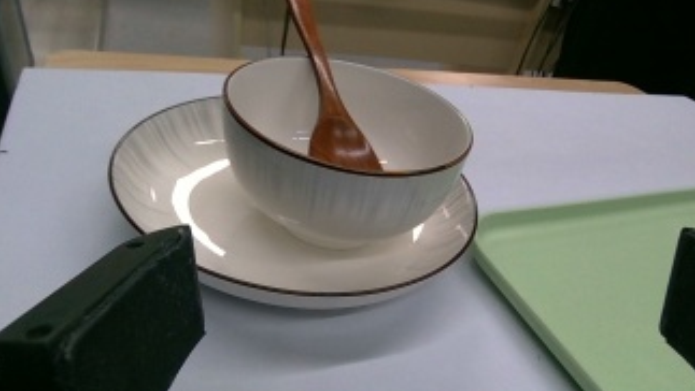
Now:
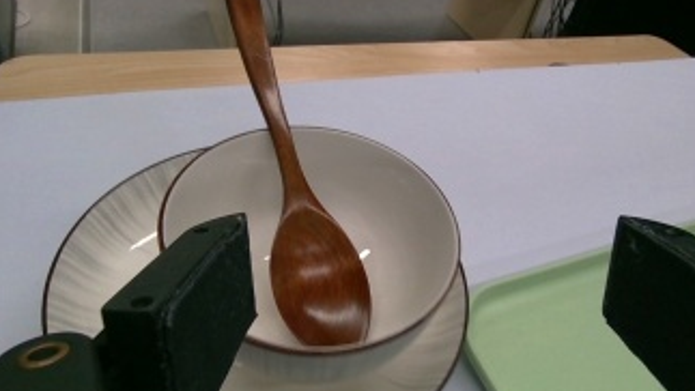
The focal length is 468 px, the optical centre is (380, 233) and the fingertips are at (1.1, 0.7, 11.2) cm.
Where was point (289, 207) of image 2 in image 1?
[324, 113]
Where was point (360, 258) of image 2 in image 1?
[379, 162]
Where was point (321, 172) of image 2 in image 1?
[352, 99]
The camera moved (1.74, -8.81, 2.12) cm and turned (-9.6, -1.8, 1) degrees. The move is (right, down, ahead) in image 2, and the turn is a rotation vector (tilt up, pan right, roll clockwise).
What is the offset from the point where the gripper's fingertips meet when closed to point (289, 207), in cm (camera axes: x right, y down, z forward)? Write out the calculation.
Match in image 1: (324, 113)
Lens distortion: small
Corrected for the turn = (324, 113) rotated by (9.6, 1.8, -1) degrees = (333, 26)
Disparity in y = 26 − 207 = -181 px
Pixels from centre = 26 − 233 = -207 px
Depth = (focal length × move down − pixels from centre × move ahead) ÷ disparity = (468 × (-8.81) − (-207) × 2.12) ÷ (-181) = (-4123.08 − (-438.84)) ÷ (-181) = -3684.24 ÷ (-181) = 20.4 cm
Right of the camera = (x − centre x) × depth ÷ focal length = (289 − 380) × 20.4 ÷ 468 = -4.0 cm
Down from the camera = (y − centre y) × depth ÷ focal length = (207 − 233) × 20.4 ÷ 468 = -1.1 cm
From the fingertips = (right, down, depth) − fingertips = (-4.0, -1.1, 20.4) − (1.1, 0.7, 11.2) = (-5.1, -1.8, 9.2) cm
Is that point where the fingertips would close? no
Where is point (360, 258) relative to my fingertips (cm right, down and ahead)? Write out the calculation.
Match in image 1: (379, 162)
Lens distortion: small
Corrected for the turn = (379, 162) rotated by (9.6, 1.8, -1) degrees = (392, 79)
Disparity in y = 79 − 258 = -179 px
Pixels from centre = 79 − 233 = -154 px
Depth = (focal length × move down − pixels from centre × move ahead) ÷ disparity = (468 × (-8.81) − (-154) × 2.12) ÷ (-179) = (-4123.08 − (-326.48)) ÷ (-179) = -3796.6 ÷ (-179) = 21.2 cm
Right of the camera = (x − centre x) × depth ÷ focal length = (360 − 380) × 21.2 ÷ 468 = -0.9 cm
Down from the camera = (y − centre y) × depth ÷ focal length = (258 − 233) × 21.2 ÷ 468 = 1.1 cm
From the fingertips = (right, down, depth) − fingertips = (-0.9, 1.1, 21.2) − (1.1, 0.7, 11.2) = (-2.0, 0.4, 10.0) cm
Is that point where the fingertips would close? no
